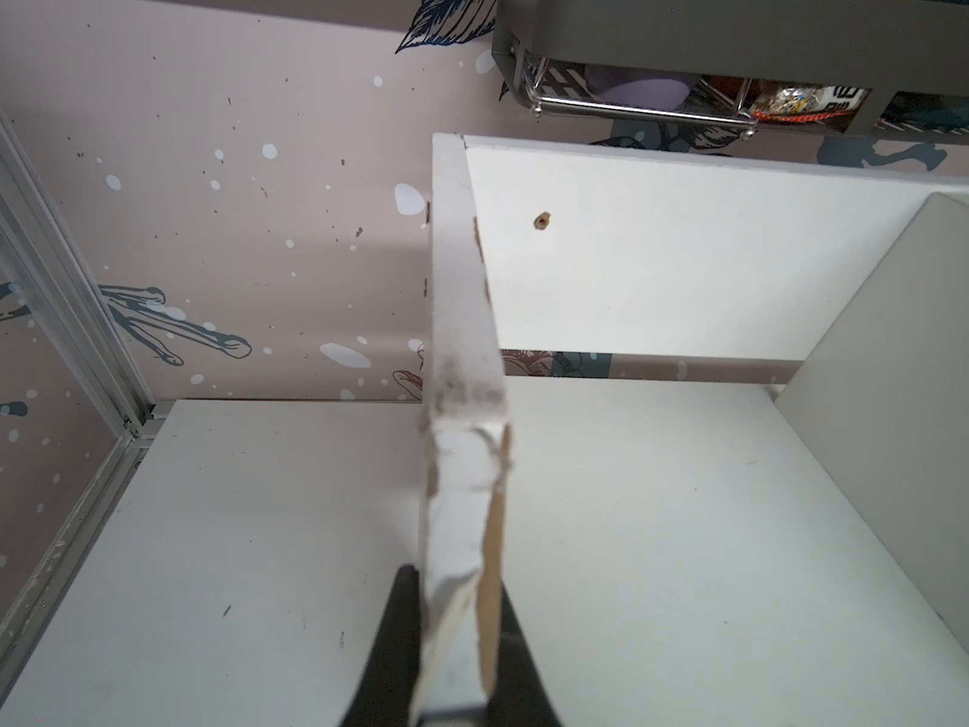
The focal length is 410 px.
What is the separation between the fingertips and the chipped white board at 705,255? Answer: 0.145 metres
